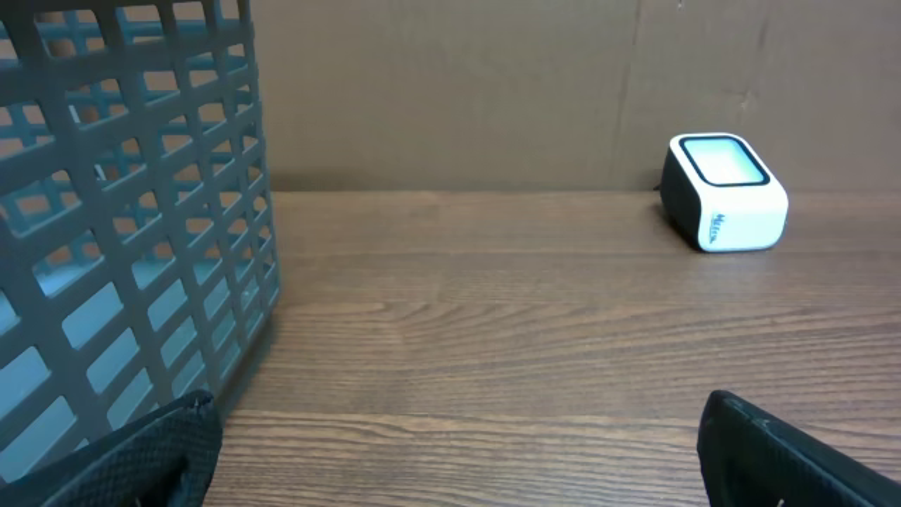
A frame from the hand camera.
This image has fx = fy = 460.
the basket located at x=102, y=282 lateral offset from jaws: Left 13 cm.
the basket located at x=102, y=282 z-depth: 17 cm.
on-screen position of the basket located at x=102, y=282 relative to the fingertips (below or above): Above.
